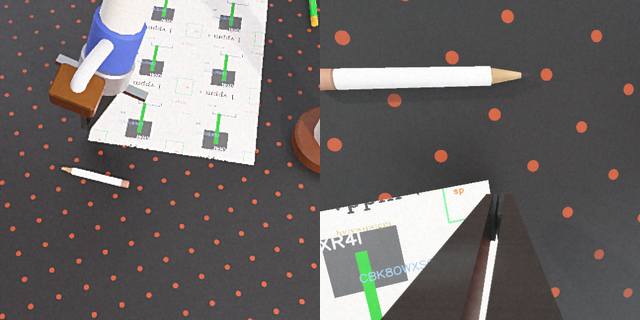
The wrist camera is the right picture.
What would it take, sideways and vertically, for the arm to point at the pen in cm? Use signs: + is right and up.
[-4, +5]
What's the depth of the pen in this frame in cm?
14
